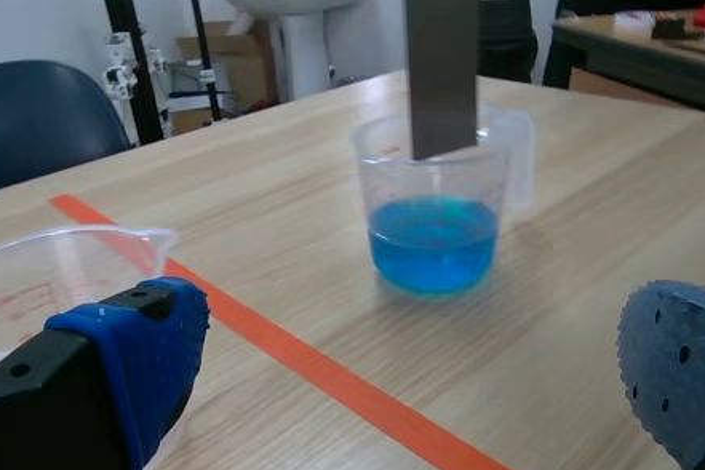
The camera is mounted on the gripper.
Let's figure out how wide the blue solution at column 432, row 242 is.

roughly 7.2 cm

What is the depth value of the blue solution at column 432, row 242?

Roughly 34.9 cm from the viewpoint.

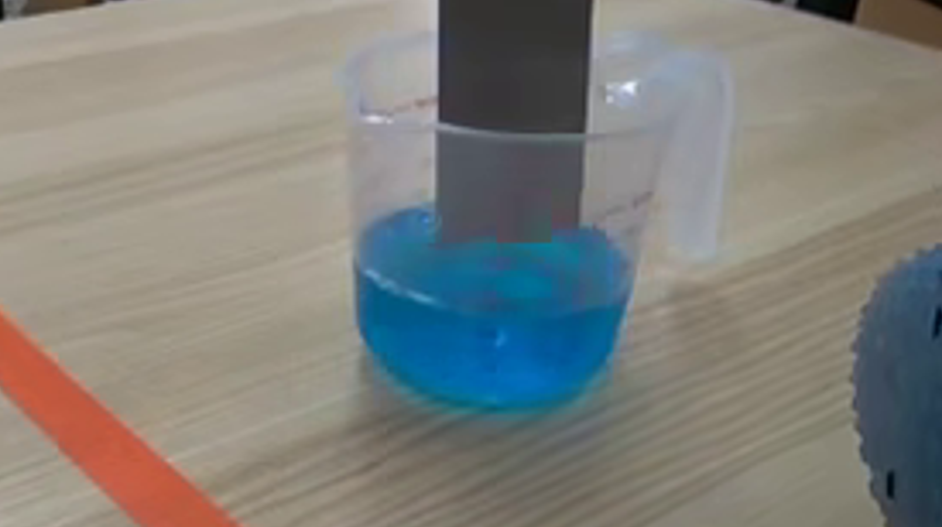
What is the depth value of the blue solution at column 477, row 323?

Roughly 35.6 cm from the viewpoint.

